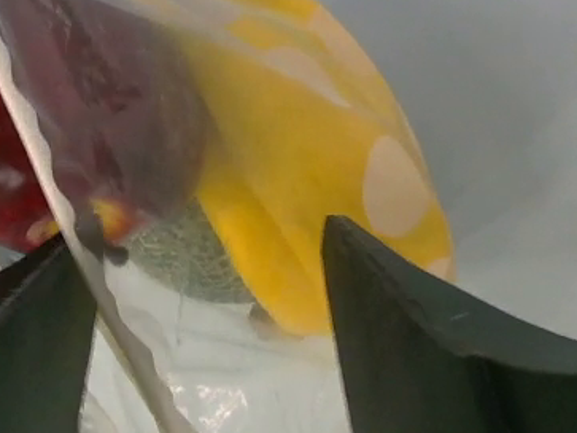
camera to the surface at [531, 253] distance pls
Answer in centimeters. Answer: 26.4 cm from the camera.
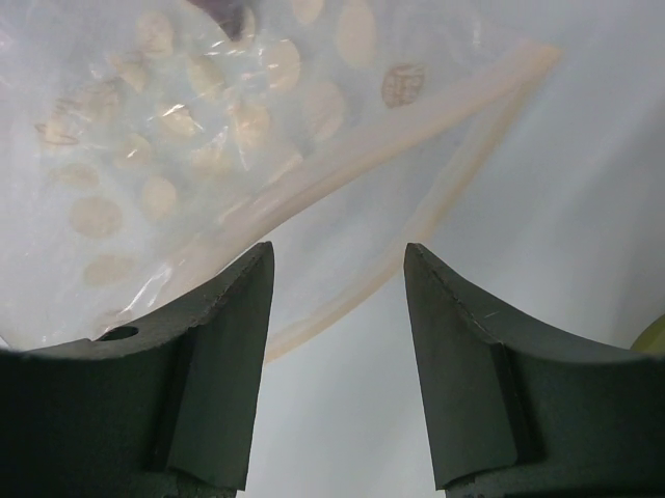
camera to the surface at [319, 107] distance pls
Answer in centimeters. Answer: 25.0 cm from the camera.
